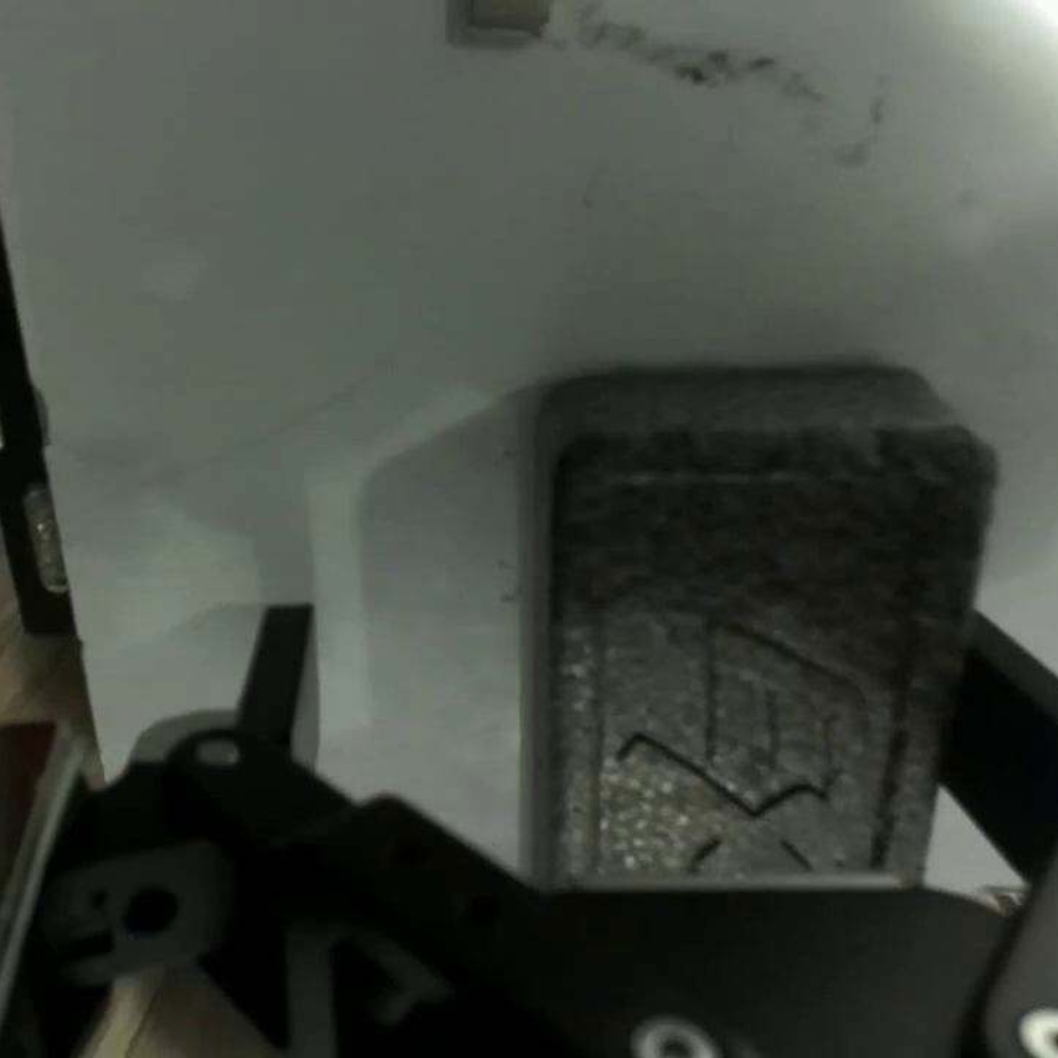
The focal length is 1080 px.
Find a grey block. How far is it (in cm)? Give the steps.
Location: (764, 497)
Edge pixels: (535, 625), (967, 625)
Size in the image = 967 - 535 = 432 px
Actual size ~ 5.1 cm
Distance = focal length * actual size / size in the image = 1080 * 5.1 / 432 = 12.8 cm
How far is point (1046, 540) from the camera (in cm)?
15.1
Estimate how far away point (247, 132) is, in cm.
14.3
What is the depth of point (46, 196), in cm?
14.8
